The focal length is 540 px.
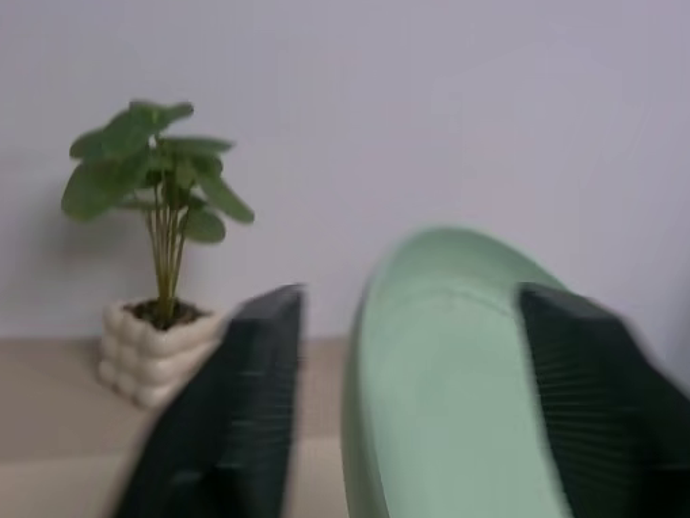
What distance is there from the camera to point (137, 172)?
42.8cm

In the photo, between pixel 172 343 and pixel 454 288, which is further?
pixel 172 343

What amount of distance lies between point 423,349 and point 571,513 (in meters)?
0.119

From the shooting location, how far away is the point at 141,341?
0.490 meters

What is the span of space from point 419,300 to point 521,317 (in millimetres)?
107

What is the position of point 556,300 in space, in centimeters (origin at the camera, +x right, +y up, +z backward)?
(3.6, -0.7, -9.0)

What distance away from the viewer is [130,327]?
19.59 inches

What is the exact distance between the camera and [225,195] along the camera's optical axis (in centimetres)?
49.3

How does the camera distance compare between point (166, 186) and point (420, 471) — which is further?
point (166, 186)

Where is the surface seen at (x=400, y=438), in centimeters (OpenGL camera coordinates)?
(1.7, -5.6, -16.8)

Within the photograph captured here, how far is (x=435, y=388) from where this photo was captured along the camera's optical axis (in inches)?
7.55

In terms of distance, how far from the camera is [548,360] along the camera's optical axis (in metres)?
0.090

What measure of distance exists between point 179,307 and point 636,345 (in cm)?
51.6

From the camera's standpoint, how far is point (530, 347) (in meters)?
0.098

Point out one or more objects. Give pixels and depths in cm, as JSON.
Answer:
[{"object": "small potted plant", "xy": [160, 246], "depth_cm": 50.8}]

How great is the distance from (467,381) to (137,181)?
1.051 feet

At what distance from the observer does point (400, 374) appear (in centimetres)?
18.6

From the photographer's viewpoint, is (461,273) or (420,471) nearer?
(420,471)
